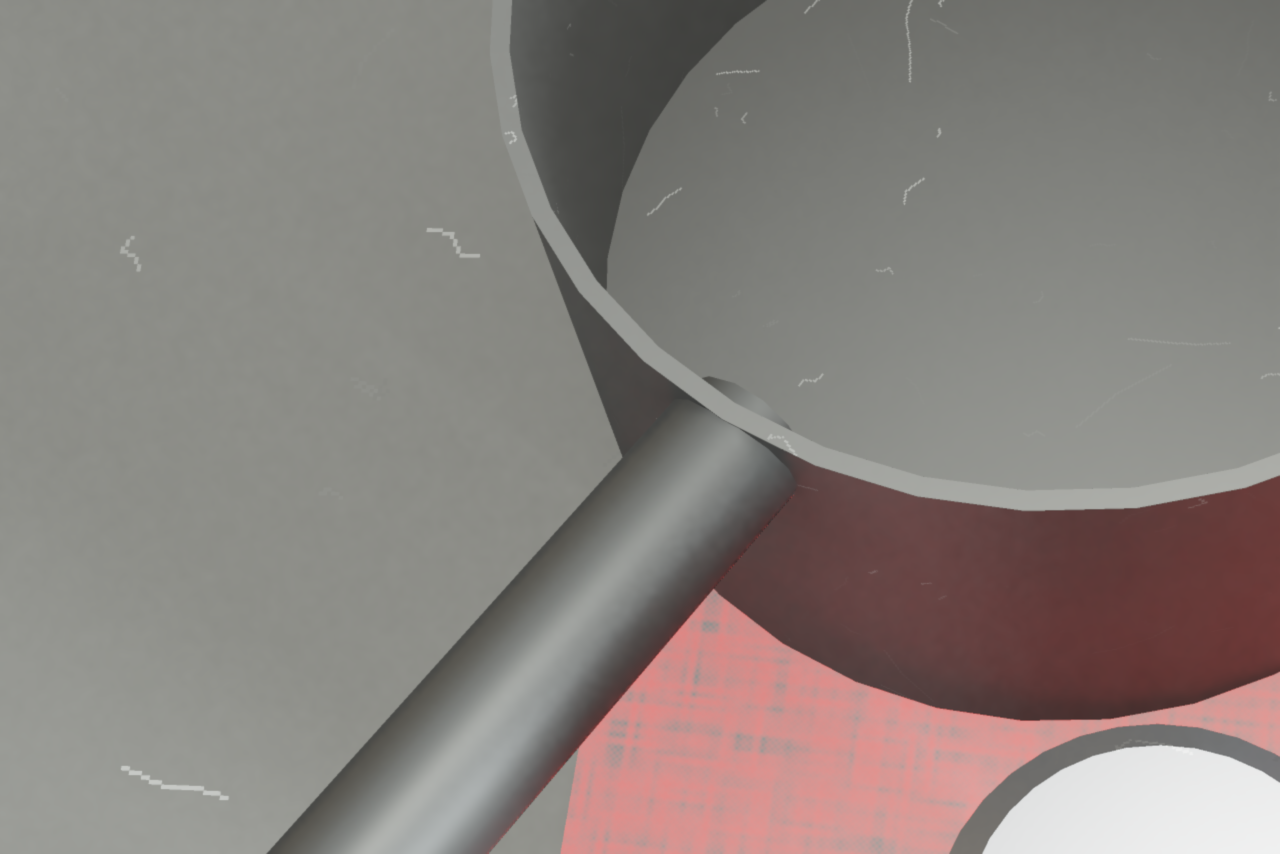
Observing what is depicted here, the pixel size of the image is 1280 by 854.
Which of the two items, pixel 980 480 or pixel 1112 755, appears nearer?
pixel 1112 755

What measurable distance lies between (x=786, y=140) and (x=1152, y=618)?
13.4 cm

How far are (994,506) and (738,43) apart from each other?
6.66 inches

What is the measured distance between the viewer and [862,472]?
37.3 cm

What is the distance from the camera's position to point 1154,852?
30.6cm

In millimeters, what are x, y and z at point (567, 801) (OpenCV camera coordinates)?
(-12, 63, 458)

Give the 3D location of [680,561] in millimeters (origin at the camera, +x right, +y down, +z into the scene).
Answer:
(6, 18, 370)

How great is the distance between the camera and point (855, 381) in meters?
0.480

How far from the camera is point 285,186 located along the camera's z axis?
51.7cm

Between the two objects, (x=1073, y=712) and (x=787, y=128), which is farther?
(x=787, y=128)

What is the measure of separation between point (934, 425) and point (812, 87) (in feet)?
0.241

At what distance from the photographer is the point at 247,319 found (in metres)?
0.505

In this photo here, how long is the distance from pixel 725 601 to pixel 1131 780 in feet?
0.542

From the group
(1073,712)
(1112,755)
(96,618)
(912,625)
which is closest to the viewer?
(1112,755)

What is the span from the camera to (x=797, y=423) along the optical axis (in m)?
0.478

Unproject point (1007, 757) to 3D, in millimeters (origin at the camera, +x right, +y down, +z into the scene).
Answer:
(61, 55, 452)

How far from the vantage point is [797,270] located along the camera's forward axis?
491 millimetres

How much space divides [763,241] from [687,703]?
3.46 inches

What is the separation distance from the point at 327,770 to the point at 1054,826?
0.613 feet

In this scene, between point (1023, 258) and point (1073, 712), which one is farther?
point (1023, 258)

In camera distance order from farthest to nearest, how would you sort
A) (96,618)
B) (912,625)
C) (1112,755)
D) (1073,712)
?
(96,618) > (1073,712) > (912,625) > (1112,755)

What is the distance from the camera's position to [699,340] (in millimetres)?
487

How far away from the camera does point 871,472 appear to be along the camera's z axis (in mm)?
373
